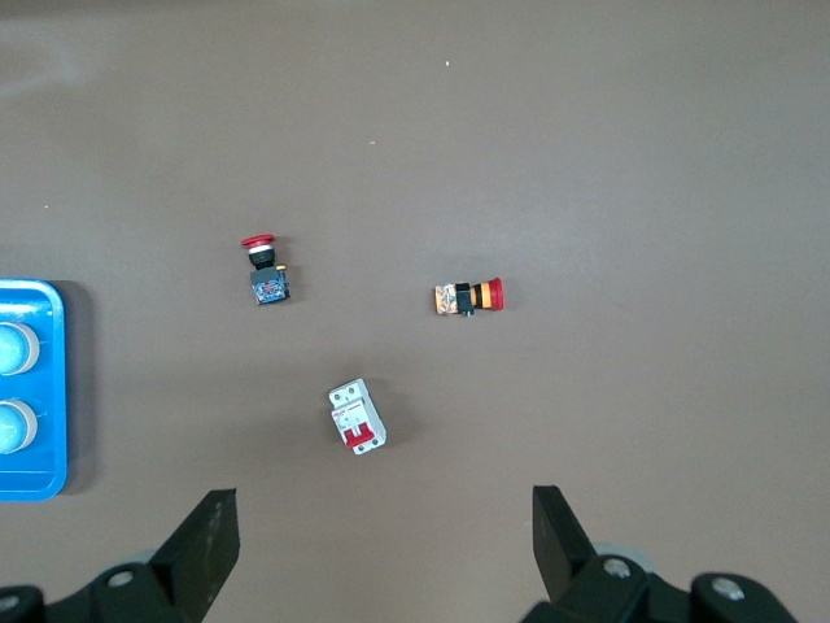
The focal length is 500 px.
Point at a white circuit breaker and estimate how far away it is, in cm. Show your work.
Location: (361, 428)
Edges: (341, 385), (370, 449)
Span in the image = √((370 − 341)² + (449 − 385)²) = 70 px
True span ≈ 7.7 cm
Distance = focal length × true span ÷ span in the image = 500 × 7.7 ÷ 70 = 55.0 cm
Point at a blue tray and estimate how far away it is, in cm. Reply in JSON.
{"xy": [33, 473], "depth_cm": 61.6}
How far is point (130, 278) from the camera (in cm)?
60.7
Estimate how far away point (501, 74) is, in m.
0.587
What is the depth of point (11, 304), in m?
0.607
